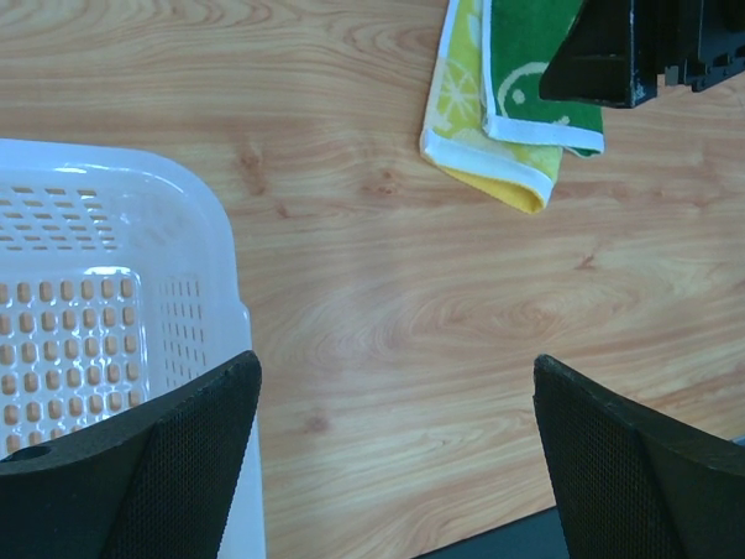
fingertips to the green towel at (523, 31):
32.6 centimeters
